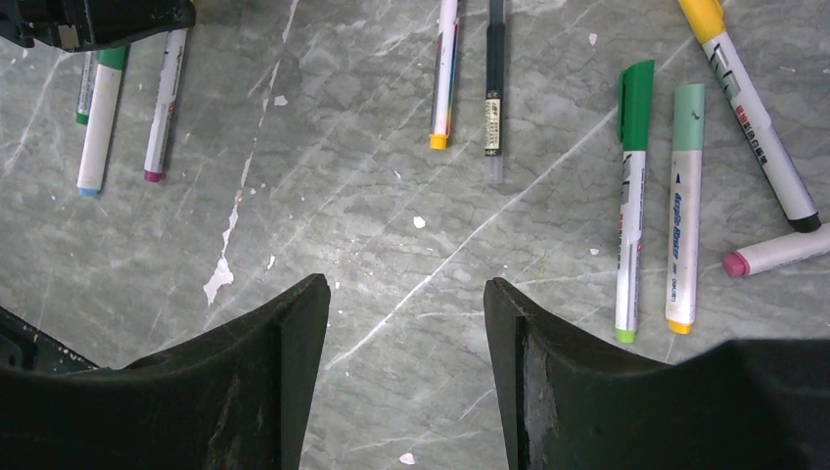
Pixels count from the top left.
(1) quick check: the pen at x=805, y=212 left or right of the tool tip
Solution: right
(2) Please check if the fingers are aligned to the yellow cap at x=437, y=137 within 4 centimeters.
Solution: yes
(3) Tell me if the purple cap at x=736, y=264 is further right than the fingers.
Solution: yes
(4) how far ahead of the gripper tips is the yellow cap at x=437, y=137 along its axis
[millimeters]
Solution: 104
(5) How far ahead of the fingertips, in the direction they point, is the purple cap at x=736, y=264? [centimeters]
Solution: 3.8
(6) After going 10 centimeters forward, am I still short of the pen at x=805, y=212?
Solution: no
